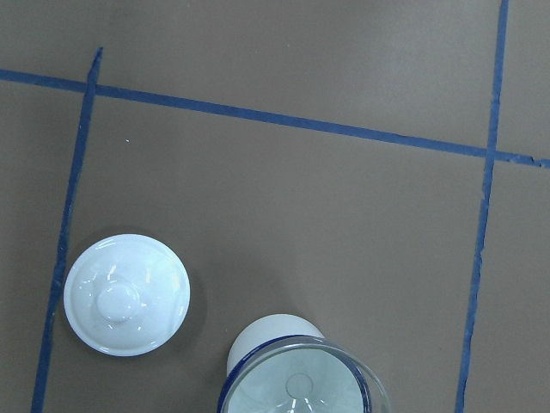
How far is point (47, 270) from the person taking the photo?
1.180 feet

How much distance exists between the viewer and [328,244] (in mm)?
387

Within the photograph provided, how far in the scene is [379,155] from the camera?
39.5cm

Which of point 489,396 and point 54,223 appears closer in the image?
point 54,223

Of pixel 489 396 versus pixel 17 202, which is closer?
pixel 17 202

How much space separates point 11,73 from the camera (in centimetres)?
36.0

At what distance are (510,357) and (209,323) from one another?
30.5 centimetres

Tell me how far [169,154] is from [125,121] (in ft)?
0.17

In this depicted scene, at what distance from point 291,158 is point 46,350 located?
0.28 metres

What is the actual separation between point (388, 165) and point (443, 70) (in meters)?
0.12

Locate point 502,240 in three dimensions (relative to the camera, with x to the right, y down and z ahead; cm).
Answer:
(23.1, 3.2, 40.7)

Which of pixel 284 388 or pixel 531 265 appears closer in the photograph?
pixel 284 388

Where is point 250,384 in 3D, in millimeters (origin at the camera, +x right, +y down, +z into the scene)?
(-17, 123, 280)

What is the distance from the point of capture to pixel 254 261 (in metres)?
0.38

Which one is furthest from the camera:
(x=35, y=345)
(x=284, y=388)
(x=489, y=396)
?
(x=489, y=396)

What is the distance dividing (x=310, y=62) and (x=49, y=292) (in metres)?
0.33

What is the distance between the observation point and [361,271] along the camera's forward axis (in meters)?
0.39

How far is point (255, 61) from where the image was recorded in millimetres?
385

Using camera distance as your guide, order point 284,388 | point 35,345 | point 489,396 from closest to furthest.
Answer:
point 284,388 < point 35,345 < point 489,396

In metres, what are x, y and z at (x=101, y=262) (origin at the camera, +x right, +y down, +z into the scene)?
(-0.153, 0.047, 0.351)

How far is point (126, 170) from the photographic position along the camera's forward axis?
0.37 m

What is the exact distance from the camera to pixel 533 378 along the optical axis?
406 millimetres

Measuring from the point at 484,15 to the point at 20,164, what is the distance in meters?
0.48
